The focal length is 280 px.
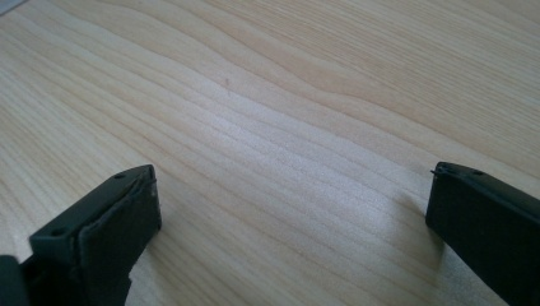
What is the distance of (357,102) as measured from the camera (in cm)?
12.0

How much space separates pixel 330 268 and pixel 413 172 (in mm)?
48

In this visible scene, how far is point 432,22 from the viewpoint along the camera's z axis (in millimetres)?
143

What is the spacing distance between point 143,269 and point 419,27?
0.165 metres

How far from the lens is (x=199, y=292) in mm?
87

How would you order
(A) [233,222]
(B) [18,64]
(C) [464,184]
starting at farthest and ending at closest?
(B) [18,64] → (A) [233,222] → (C) [464,184]

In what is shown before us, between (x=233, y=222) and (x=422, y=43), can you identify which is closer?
(x=233, y=222)

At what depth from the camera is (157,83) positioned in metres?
0.125

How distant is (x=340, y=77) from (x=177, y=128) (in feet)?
0.247

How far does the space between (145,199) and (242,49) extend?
8.9 cm

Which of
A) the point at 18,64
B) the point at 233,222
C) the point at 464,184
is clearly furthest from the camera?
the point at 18,64

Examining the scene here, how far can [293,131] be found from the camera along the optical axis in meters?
0.113

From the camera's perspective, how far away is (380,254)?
9.2 centimetres

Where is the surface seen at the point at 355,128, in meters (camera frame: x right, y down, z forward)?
(0.036, -0.010, 0.114)

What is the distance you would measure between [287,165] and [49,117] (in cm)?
10.3

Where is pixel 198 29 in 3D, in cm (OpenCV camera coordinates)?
(-3.6, -6.3, 14.1)

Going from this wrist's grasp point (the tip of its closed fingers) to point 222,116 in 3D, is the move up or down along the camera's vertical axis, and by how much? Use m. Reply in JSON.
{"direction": "up", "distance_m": 0.022}

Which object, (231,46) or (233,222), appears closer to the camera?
(233,222)

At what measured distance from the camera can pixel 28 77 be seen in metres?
0.126

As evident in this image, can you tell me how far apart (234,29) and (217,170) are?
0.078m

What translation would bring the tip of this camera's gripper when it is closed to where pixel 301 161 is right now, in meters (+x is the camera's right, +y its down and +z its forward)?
(0.003, -0.003, -0.005)

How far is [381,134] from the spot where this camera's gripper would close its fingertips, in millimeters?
39

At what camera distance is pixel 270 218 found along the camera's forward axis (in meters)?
0.097

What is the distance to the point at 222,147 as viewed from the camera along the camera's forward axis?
4.33 inches

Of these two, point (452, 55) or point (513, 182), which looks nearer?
point (513, 182)

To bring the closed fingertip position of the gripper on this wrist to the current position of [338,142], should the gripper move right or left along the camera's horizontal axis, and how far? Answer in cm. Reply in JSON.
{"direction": "right", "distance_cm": 1.9}

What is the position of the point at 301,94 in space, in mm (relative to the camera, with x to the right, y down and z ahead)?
(14, -25, 122)
